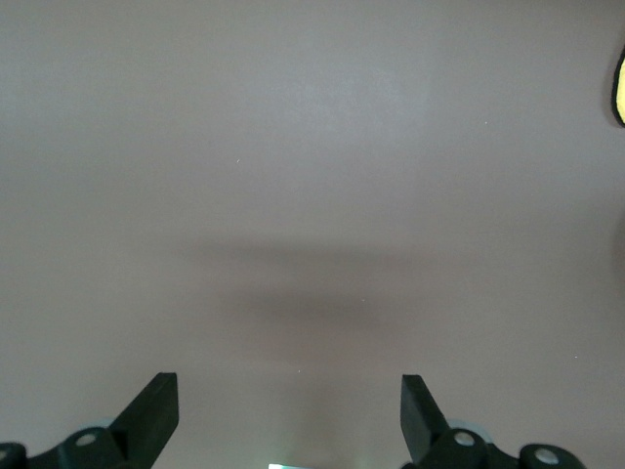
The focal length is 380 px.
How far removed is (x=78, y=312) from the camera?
631 mm

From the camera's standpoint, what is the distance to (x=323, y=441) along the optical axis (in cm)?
66.4

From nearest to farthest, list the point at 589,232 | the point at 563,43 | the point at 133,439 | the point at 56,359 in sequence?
the point at 133,439 < the point at 563,43 < the point at 589,232 < the point at 56,359

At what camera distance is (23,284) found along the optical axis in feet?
2.047

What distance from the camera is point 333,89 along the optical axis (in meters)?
0.547

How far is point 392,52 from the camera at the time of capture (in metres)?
0.534

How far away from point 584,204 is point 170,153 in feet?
2.078

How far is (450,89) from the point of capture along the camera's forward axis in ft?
1.778

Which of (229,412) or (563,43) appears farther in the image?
(229,412)

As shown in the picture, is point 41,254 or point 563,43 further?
point 41,254

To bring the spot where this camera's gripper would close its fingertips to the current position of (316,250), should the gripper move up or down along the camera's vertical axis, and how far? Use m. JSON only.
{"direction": "up", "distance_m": 0.044}

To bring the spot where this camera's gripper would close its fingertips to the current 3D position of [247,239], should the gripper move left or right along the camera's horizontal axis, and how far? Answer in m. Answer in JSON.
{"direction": "left", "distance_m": 0.096}

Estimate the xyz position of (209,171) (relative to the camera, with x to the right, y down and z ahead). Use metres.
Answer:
(-0.162, -0.103, 0.577)

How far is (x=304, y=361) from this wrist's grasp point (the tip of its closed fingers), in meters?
0.491

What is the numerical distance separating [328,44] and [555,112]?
0.342 metres

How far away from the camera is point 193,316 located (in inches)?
24.61

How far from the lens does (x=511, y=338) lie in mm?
615

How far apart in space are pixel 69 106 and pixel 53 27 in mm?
109

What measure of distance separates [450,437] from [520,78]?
575 millimetres

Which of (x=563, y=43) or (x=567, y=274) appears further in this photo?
(x=567, y=274)

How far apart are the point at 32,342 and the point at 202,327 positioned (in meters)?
0.300

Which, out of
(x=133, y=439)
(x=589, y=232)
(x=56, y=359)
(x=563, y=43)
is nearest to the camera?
(x=133, y=439)

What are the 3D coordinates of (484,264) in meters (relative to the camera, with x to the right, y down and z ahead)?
(0.266, 0.040, 0.591)

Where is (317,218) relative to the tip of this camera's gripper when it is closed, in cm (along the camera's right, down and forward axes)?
(1.4, -9.4, 41.9)

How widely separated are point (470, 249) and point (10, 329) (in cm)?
77.6

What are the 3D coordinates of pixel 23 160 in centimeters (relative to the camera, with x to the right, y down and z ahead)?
(-45.4, -12.1, 58.3)

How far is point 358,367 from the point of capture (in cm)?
63.3
